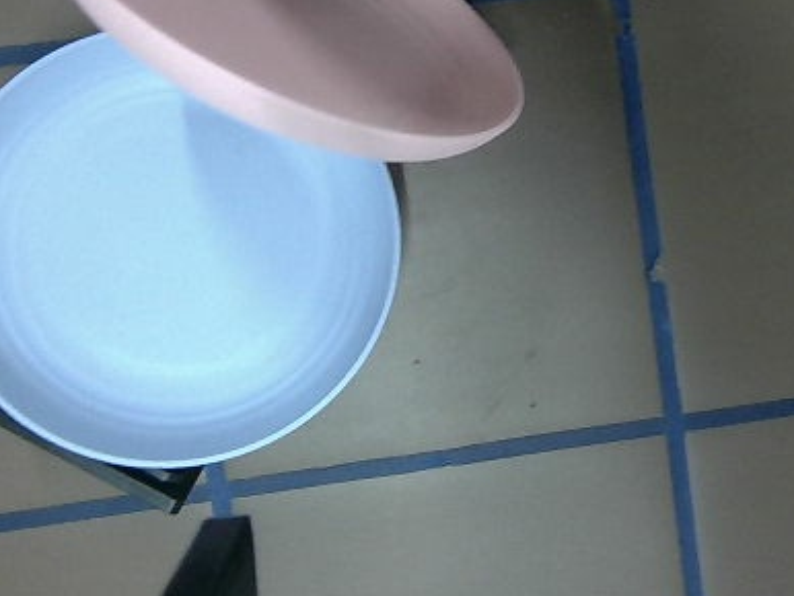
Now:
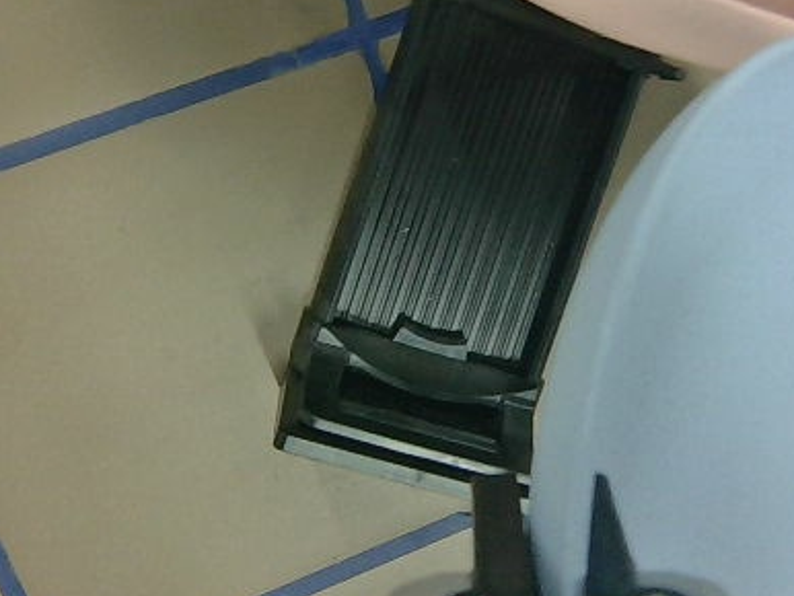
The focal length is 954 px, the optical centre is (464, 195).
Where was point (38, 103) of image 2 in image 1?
out of view
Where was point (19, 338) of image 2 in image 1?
out of view
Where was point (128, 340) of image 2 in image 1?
out of view
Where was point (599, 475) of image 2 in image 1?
on the gripper
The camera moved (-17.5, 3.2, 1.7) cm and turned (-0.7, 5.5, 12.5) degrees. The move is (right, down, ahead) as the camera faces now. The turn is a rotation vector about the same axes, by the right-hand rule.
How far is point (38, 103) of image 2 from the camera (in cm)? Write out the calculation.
Match in image 1: out of view, so can't triangulate
Depth ~ 41.5 cm
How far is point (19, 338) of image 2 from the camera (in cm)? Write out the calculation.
Match in image 1: out of view, so can't triangulate
Depth ~ 42.3 cm
